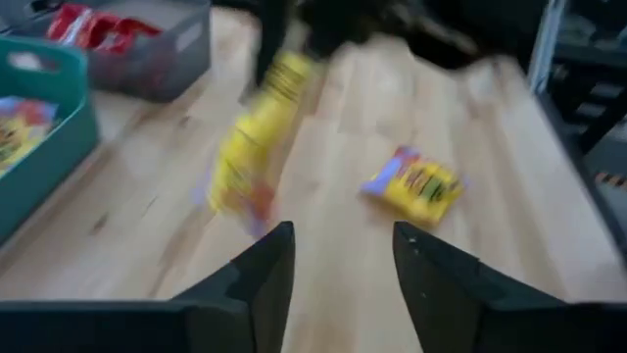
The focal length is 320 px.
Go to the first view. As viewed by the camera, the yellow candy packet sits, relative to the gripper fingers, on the right.
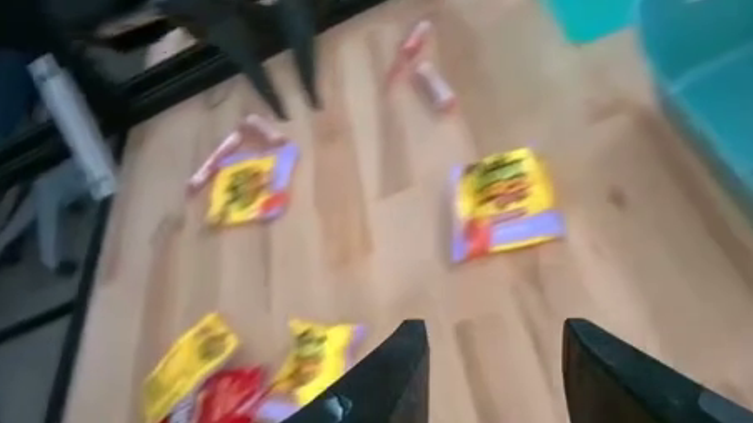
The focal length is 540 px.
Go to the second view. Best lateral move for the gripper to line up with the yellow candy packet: left.
